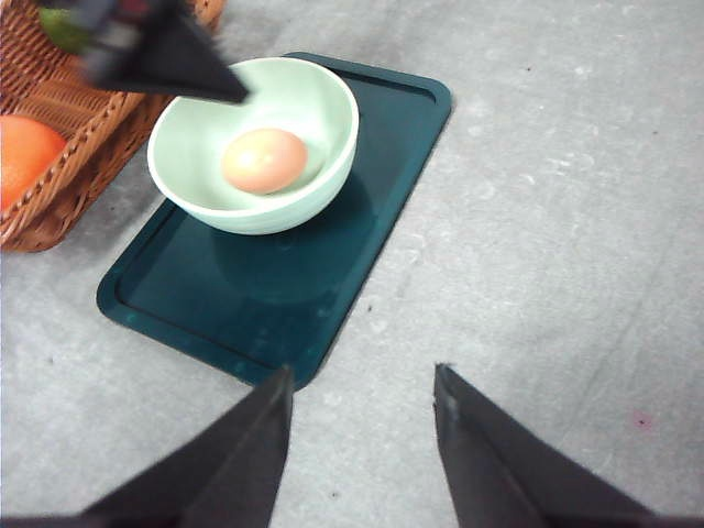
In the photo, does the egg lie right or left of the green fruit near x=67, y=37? Right.
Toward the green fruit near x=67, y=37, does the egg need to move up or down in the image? Up.
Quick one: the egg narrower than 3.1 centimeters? No.
